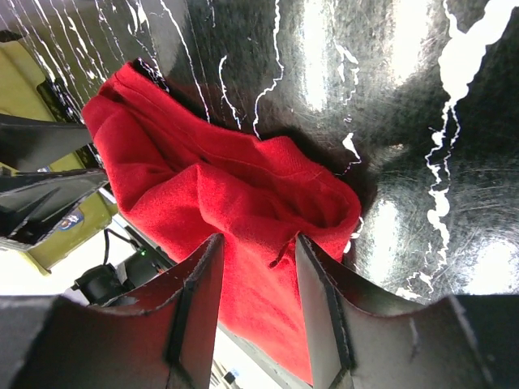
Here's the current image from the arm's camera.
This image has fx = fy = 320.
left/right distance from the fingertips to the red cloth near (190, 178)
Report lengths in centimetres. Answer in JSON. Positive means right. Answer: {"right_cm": -3.7}
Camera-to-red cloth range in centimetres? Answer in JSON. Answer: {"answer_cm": 17.2}
